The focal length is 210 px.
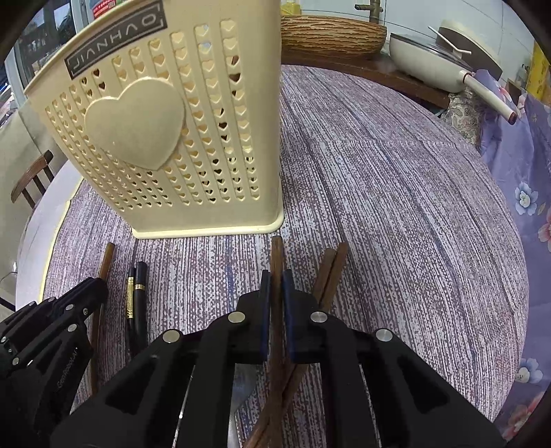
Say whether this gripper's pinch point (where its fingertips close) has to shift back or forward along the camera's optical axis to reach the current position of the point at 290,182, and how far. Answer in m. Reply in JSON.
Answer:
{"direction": "forward", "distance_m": 0.048}

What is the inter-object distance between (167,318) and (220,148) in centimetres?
11.1

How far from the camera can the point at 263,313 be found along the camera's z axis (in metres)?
0.084

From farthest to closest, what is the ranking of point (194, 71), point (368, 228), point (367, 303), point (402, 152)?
point (402, 152)
point (368, 228)
point (367, 303)
point (194, 71)

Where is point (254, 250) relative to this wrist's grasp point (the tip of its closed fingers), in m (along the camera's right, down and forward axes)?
(-0.016, -0.018, 0.014)

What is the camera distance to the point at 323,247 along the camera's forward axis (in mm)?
141

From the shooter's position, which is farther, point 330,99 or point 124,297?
point 330,99

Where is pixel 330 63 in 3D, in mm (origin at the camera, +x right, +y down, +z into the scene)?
(146, -425, 437)

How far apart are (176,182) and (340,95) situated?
30.1 centimetres

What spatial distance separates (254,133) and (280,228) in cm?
8.1

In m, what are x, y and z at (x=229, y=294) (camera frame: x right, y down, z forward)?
(-0.029, 0.045, 0.126)

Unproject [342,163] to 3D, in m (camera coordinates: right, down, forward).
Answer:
(0.063, -0.055, 0.188)

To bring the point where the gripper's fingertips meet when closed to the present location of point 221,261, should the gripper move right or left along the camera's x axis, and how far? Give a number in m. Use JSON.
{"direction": "left", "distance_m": 0.038}

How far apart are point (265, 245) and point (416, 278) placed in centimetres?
11.2

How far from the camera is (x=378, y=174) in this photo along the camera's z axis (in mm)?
180

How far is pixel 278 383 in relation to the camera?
90 mm

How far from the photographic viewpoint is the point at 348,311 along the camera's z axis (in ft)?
0.381

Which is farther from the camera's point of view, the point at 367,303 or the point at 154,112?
the point at 367,303

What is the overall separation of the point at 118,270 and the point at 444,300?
0.828 ft

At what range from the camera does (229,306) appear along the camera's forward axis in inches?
4.80

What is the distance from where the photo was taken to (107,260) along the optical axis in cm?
13.6

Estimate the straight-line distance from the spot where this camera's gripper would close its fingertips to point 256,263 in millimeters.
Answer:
19

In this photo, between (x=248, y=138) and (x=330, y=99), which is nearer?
(x=248, y=138)

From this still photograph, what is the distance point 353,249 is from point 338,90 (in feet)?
0.973

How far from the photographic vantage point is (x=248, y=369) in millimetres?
99

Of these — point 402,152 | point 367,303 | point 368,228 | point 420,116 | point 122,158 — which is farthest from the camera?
point 420,116

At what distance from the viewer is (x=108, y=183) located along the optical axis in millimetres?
100
